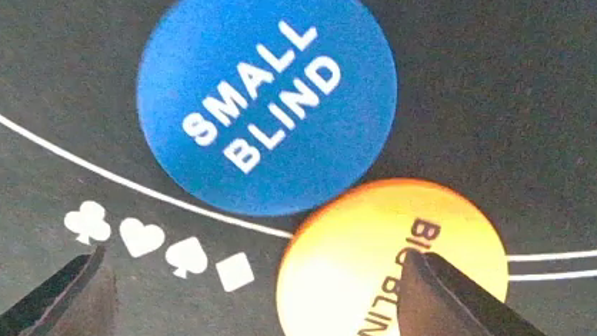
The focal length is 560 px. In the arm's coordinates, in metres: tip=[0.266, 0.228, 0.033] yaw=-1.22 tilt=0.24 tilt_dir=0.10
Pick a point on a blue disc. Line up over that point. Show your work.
Blue disc: pixel (269, 90)
Going straight down, the gripper lands at: (250, 225)
Error right in the image: about 0.004 m
Error up in the image: about 0.031 m
Image right, in the arm's axes = (cos(yaw), sin(yaw)) = (cos(-1.22), sin(-1.22)) = (0.344, -0.939)
Image up, in the arm's axes = (-sin(yaw), cos(yaw)) = (0.939, 0.344)
Move = error right * image right + error up * image up = 0.004 * (0.344, -0.939) + 0.031 * (0.939, 0.344) = (0.030, 0.007) m
Target = tip + move = (0.266, 0.228) + (0.030, 0.007) = (0.296, 0.235) m
Distance to move = sqrt(0.030^2 + 0.007^2) = 0.031 m
Already lined up (within 0.02 m)? 0.031 >= 0.02, so no
